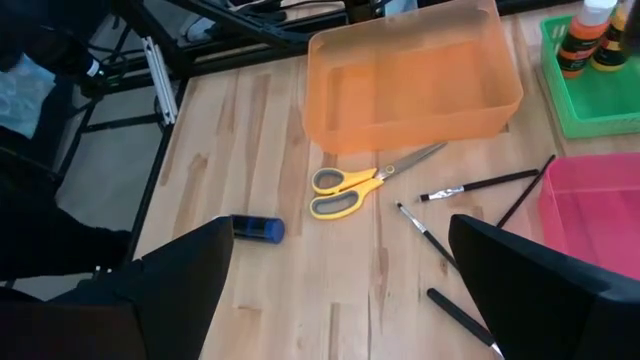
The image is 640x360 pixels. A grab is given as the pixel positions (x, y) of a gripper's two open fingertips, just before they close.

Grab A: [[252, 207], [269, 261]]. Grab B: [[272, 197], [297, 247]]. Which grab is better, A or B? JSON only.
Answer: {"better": "A", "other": "slips"}

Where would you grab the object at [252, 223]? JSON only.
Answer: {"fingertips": [[259, 251], [267, 213]]}

